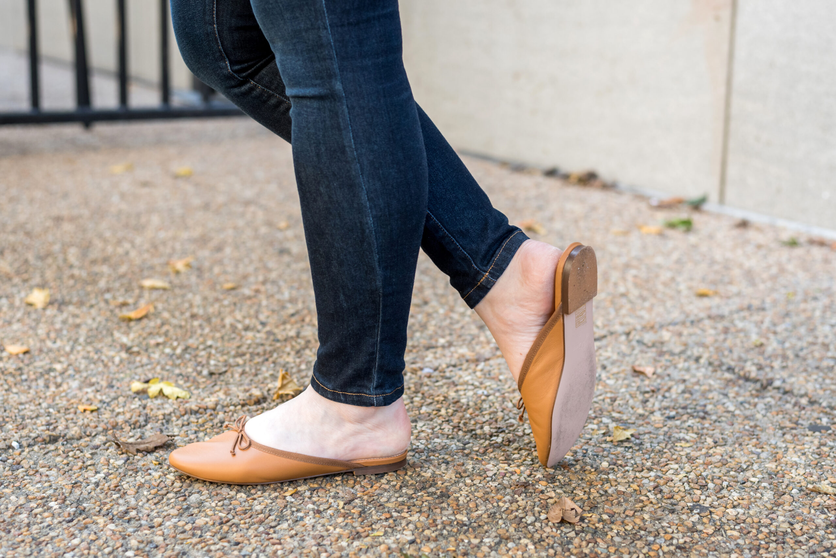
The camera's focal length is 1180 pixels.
### Give me the depth of the shoe sole @ (x=313, y=476).
[1] 1.30 metres [2] 0.78 metres
[1]

### Give me the longest visible dimension of the tan leather upper @ (x=257, y=462).
[1] 0.48 metres [2] 1.68 metres [3] 0.90 metres [4] 0.26 metres
[4]

### Actual length of the shoe sole @ (x=313, y=476), please.
[1] 0.43 metres [2] 0.16 metres [3] 0.72 metres [4] 0.26 metres
[4]

### the depth at the tan leather upper @ (x=257, y=462)?
[1] 1.28 metres [2] 0.27 metres [3] 0.59 metres [4] 2.78 metres
[1]

